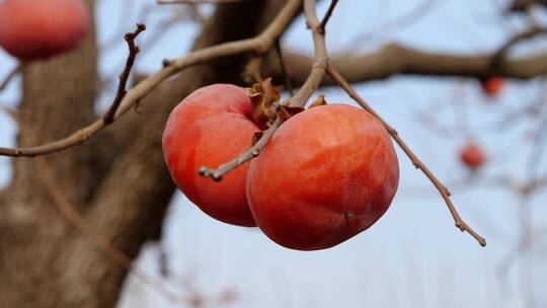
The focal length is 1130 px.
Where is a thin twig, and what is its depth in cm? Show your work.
Position in the image: (408, 153)
Endpoints: (331, 66), (485, 244)
Span in pixels = sqrt((485 - 331)^2 + (244 - 66)^2) = 235 px
True span ≈ 11.2 cm
Depth = focal length * true span / span in pixels = 1130 * 11.2 / 235 = 53.9 cm
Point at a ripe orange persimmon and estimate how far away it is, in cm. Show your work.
Position in the image: (322, 177)
Endpoints: (259, 226), (383, 129)
Span in pixels = sqrt((383 - 259)^2 + (226 - 129)^2) = 157 px
True span ≈ 6.6 cm
Depth = focal length * true span / span in pixels = 1130 * 6.6 / 157 = 47.5 cm
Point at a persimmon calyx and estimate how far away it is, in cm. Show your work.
Position in the image: (263, 102)
Endpoints: (262, 128), (264, 80)
Span in pixels = sqrt((264 - 262)^2 + (128 - 80)^2) = 48 px
True span ≈ 2.3 cm
Depth = focal length * true span / span in pixels = 1130 * 2.3 / 48 = 54.1 cm
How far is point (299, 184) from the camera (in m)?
0.468
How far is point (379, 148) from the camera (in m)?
0.484
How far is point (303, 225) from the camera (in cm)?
47.9
